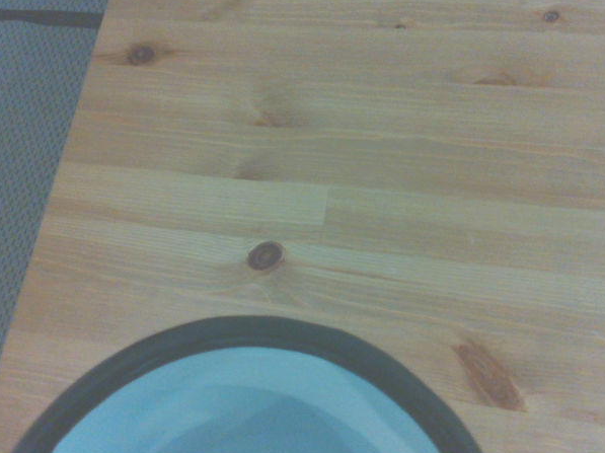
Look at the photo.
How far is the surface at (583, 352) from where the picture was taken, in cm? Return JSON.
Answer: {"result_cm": 39.0}
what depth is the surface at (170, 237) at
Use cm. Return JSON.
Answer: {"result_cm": 46.4}
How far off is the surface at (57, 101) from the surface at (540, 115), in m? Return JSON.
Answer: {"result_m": 1.189}
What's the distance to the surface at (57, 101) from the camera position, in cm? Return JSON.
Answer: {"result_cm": 137.4}
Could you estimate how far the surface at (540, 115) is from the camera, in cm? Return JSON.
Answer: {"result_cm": 44.5}
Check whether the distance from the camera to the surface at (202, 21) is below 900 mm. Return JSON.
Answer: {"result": true}
